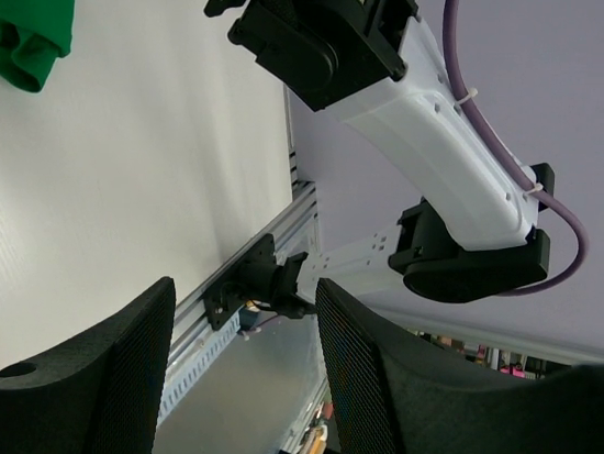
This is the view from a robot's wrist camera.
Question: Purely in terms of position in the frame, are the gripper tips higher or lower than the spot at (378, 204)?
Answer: In the frame, the gripper tips appear lower than the spot at (378, 204).

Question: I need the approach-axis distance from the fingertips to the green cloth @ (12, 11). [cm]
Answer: The approach depth from the fingertips to the green cloth @ (12, 11) is about 24.5 cm.

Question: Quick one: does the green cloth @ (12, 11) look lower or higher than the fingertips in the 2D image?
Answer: In the 2D image, the green cloth @ (12, 11) appears higher than the fingertips.

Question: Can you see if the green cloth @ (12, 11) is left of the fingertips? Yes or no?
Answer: Yes

